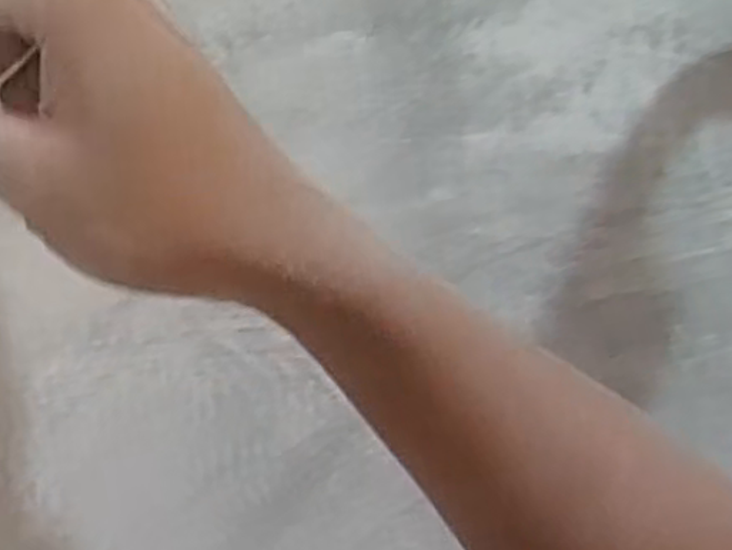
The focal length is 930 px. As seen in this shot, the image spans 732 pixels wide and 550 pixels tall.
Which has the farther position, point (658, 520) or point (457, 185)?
point (457, 185)

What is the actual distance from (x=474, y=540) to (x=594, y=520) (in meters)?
0.04

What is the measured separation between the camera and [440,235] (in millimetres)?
441

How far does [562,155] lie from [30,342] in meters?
0.26

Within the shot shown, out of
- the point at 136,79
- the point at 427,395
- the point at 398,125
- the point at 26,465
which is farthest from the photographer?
the point at 398,125

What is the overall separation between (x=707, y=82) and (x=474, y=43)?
5.45 inches

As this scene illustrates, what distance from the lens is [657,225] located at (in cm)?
48.6

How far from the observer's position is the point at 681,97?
48.0 cm

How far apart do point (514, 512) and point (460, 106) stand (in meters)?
0.21

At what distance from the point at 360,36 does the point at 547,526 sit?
0.23 meters

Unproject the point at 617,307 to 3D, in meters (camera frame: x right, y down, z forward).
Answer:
(0.128, 0.016, 0.478)

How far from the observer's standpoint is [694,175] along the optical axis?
19.30 inches

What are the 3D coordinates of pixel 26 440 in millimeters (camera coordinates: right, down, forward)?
(-137, 66, 384)

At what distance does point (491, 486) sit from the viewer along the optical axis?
28.0cm

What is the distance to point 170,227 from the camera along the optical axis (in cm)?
24.8

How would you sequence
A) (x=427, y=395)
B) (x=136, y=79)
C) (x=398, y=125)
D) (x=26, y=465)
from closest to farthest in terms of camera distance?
(x=136, y=79), (x=427, y=395), (x=26, y=465), (x=398, y=125)

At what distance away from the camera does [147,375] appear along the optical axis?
0.40 metres

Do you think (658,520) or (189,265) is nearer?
(189,265)

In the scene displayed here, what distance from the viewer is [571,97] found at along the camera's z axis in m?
0.46

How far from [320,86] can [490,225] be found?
0.11 m

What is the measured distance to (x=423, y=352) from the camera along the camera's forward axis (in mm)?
267

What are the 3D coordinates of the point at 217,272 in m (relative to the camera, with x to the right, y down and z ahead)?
(-0.040, -0.001, 0.255)

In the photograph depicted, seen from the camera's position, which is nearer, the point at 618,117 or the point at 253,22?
the point at 253,22
